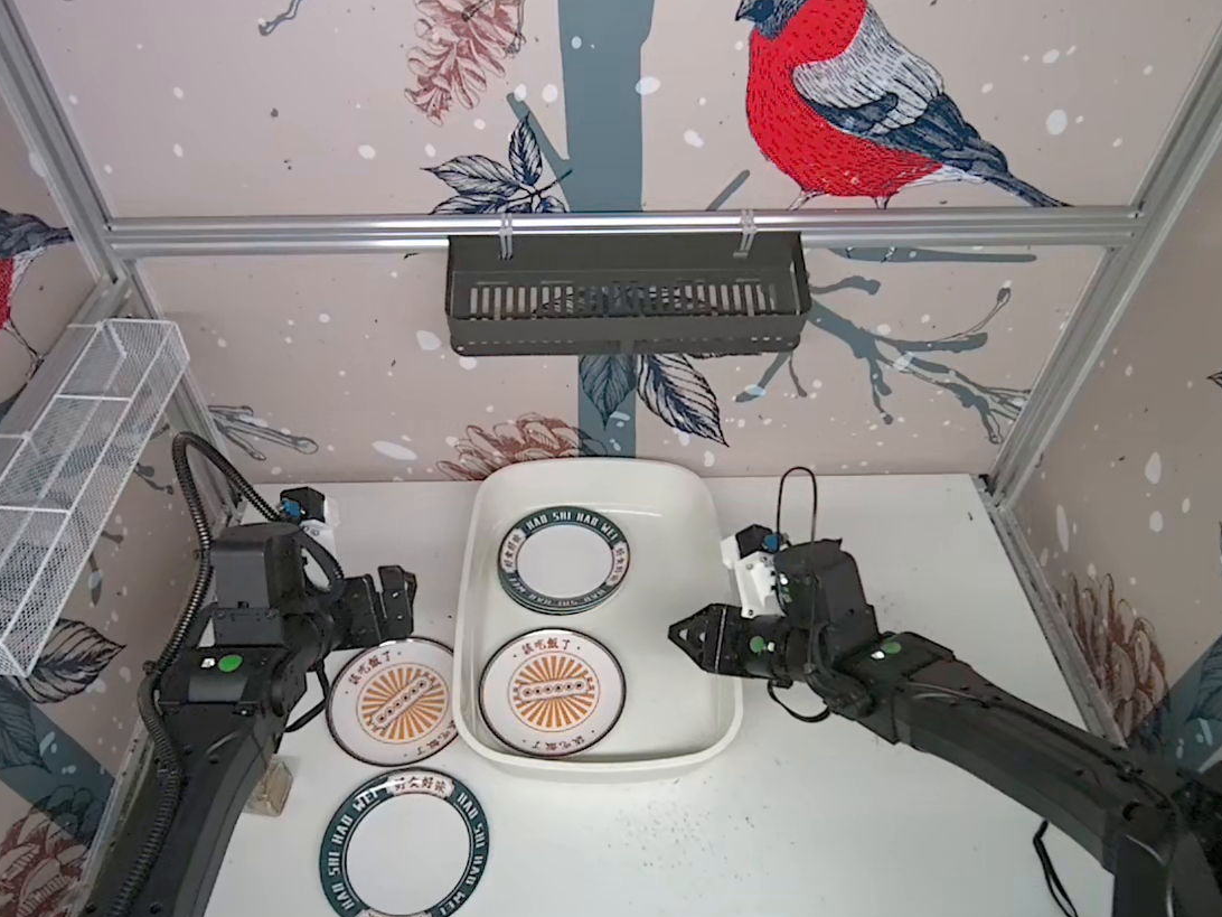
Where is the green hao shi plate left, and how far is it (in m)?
(404, 852), 0.876 m
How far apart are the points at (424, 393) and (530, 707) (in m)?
0.474
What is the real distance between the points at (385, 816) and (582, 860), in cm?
22.4
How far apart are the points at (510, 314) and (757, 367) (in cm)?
37.5
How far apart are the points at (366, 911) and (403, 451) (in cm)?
65.5
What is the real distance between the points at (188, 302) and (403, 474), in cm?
37.4
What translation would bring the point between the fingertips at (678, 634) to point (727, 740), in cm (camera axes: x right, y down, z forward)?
5.4, 11.5, 1.0
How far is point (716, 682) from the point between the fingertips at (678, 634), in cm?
15.4
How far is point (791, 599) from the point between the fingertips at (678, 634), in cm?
19.0
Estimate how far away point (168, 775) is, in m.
0.490
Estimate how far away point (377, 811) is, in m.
0.910
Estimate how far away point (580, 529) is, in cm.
116.0
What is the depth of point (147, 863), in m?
0.447
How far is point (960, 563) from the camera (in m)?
1.149
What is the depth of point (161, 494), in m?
1.120
